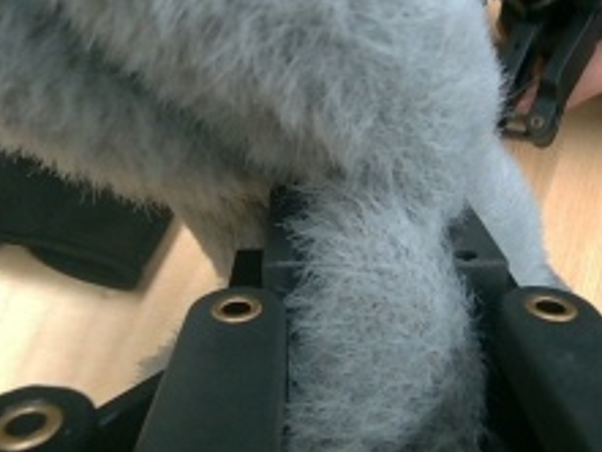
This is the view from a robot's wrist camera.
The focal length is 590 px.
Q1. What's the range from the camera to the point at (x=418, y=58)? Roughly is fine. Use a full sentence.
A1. The z-distance from the camera to the point at (x=418, y=58) is 81 mm.

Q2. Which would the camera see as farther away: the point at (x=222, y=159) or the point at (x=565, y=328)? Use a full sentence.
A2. For the point at (x=222, y=159) versus the point at (x=565, y=328), the deeper object is the point at (x=222, y=159).

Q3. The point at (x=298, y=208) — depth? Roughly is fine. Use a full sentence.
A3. Relative to the camera, the point at (x=298, y=208) sits at a depth of 91 mm.

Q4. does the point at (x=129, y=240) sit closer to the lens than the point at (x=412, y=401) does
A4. no

